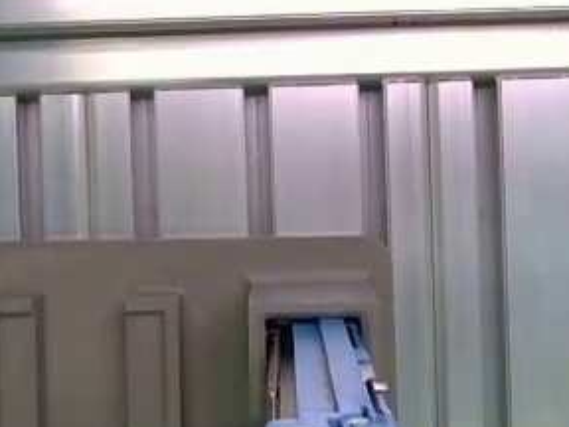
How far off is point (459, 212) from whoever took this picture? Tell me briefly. 27.4 cm or so.
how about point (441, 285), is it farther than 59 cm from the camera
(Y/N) N.
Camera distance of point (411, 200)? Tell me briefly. About 27.3 cm from the camera.
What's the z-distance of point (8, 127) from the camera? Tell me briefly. Maybe 26.9 cm.
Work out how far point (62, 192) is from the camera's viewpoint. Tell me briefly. Estimated at 27.1 cm.
